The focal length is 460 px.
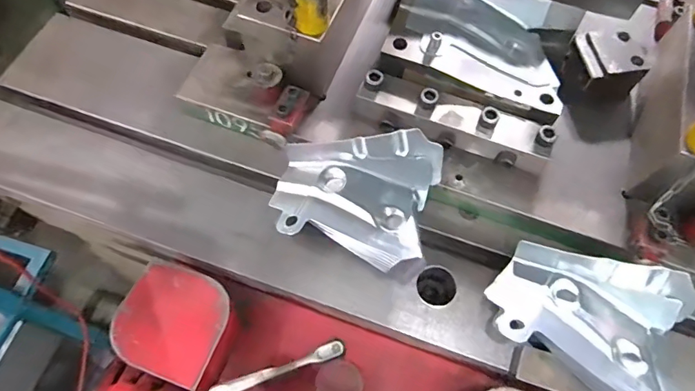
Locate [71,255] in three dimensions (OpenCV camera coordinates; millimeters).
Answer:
(-795, 173, 1357)

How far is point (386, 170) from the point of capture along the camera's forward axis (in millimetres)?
569

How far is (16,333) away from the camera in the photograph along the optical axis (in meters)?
0.859

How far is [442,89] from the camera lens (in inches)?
23.59

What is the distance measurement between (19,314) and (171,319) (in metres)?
0.530

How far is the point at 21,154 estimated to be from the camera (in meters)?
0.608

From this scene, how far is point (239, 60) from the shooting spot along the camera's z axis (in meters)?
0.660

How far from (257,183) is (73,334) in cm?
69.0

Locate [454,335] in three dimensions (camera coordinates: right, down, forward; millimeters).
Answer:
(129, 167, 545)

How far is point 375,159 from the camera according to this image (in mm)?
564

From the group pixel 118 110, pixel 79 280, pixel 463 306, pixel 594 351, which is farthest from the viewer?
pixel 79 280

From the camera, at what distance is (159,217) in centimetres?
58.6

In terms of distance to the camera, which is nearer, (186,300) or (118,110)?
(186,300)

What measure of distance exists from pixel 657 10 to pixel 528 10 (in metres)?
0.262

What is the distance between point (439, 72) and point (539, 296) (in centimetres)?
30.4

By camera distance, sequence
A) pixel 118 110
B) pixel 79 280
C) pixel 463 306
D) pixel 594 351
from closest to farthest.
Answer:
pixel 594 351 < pixel 463 306 < pixel 118 110 < pixel 79 280

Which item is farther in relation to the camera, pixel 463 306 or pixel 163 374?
pixel 463 306

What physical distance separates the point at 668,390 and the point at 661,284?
10.9 centimetres

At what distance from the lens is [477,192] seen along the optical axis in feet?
1.927

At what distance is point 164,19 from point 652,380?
79.0cm

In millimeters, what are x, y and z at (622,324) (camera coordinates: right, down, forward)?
(315, 147, 515)

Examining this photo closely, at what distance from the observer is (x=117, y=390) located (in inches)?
19.09
